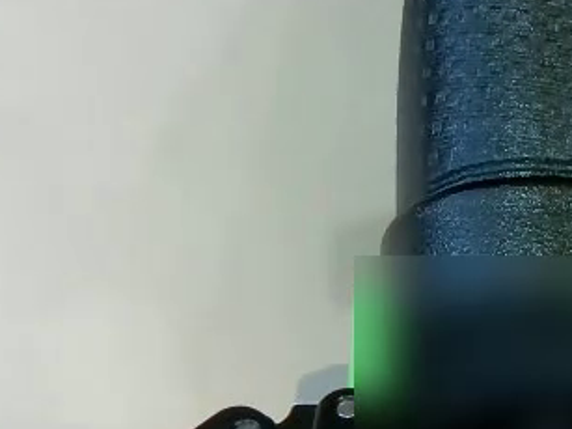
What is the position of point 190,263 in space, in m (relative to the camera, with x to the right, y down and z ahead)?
(-0.035, 0.018, 0.246)

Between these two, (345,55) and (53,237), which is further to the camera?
(53,237)

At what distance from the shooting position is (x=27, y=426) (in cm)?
31.0

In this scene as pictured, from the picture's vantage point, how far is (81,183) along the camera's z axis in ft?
0.834

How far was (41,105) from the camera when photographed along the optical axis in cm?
25.1

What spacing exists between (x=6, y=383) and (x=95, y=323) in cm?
7.8

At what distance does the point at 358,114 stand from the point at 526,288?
0.119 meters

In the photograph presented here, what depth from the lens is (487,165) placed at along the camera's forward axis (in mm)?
108

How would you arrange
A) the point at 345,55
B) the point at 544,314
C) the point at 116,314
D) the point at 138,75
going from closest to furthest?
the point at 544,314 < the point at 345,55 < the point at 138,75 < the point at 116,314

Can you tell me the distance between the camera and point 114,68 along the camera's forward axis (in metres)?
0.235

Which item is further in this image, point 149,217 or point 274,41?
point 149,217

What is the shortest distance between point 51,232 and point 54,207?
1.1cm

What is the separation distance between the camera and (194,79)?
0.225 meters

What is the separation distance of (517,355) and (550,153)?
3.4 centimetres

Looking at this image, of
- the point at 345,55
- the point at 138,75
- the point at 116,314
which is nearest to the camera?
the point at 345,55

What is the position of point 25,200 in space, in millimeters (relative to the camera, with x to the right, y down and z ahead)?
(-108, -4, 267)

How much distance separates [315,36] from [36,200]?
0.446ft

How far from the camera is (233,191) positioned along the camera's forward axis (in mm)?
231

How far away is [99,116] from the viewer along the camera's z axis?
0.797ft

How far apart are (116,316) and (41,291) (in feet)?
0.128

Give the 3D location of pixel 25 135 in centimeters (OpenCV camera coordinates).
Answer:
(-10.6, -2.9, 25.9)

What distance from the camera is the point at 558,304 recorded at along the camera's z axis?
9.6cm
